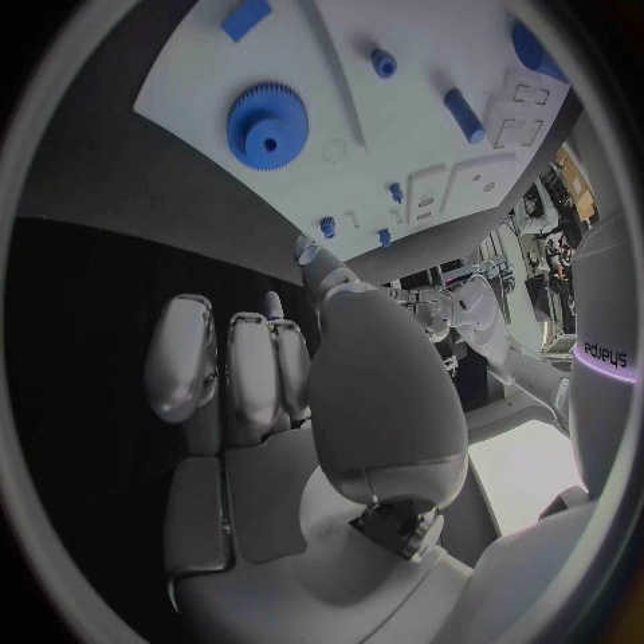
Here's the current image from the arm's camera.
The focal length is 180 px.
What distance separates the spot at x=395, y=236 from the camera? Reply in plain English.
The camera is separated from the spot at x=395, y=236 by 32.8 centimeters.
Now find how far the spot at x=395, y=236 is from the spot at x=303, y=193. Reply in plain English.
The distance of the spot at x=303, y=193 from the spot at x=395, y=236 is about 22.4 centimeters.
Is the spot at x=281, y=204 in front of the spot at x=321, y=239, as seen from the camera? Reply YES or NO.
YES.
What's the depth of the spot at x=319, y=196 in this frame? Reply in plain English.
The range from the camera to the spot at x=319, y=196 is 19.4 centimeters.
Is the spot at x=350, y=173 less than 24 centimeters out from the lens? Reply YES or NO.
YES.
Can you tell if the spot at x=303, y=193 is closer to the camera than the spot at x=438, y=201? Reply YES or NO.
YES.
